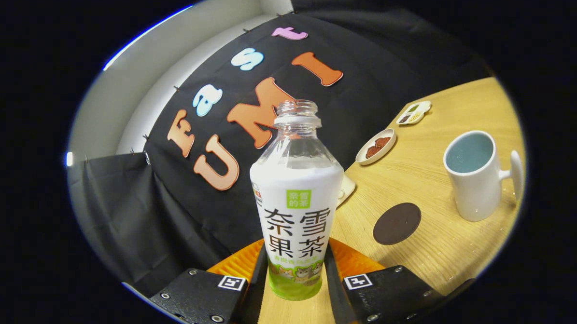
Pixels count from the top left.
Prompt: Given the point at (162, 189) and the point at (337, 250), return the one farther from the camera.
Response: the point at (162, 189)

Prompt: Distance of the point at (181, 139) from the lens (cm)?
Response: 87.4 cm

Prompt: Check whether the distance from the camera to the point at (287, 235) exceeds 20 cm. (Y/N)
Response: N

Prompt: Is it more than 50 cm from the camera to the point at (211, 222)? (Y/N)
Response: Y

Prompt: Please compute the straight-line distance between the point at (287, 235) and the point at (253, 233). [cm]
Response: 86.0 cm

